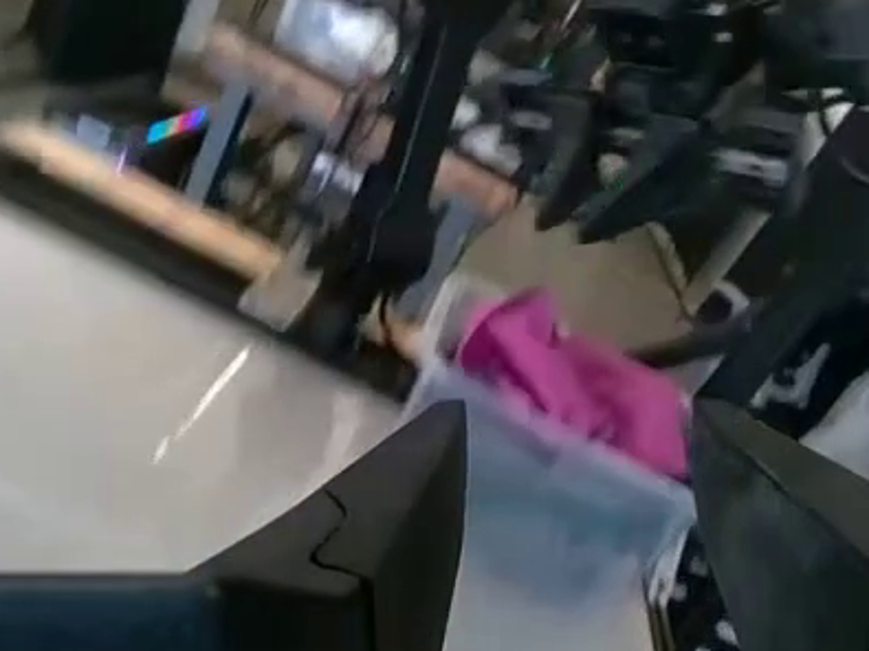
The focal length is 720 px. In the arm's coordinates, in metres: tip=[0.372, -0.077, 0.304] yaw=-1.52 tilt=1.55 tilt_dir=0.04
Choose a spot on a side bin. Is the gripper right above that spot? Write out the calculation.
Side bin: pixel (562, 502)
Spot straight below the gripper: below the picture
Offset right in the picture: about 0.141 m
Offset up in the picture: about 0.329 m
Picture right, in the arm's axes = (cos(yaw), sin(yaw)) = (cos(-1.52), sin(-1.52)) = (0.051, -0.999)
Picture up, in the arm's axes = (-sin(yaw), cos(yaw)) = (0.999, 0.051)
Move = offset right * picture right + offset up * picture up = 0.141 * (0.051, -0.999) + 0.329 * (0.999, 0.051) = (0.336, -0.124) m
Goal = tip + move = (0.372, -0.077) + (0.336, -0.124) = (0.708, -0.201) m
Distance to move = sqrt(0.336^2 + (-0.124)^2) = 0.358 m
Lined up (within 0.02 m)? 0.358 >= 0.02, so no
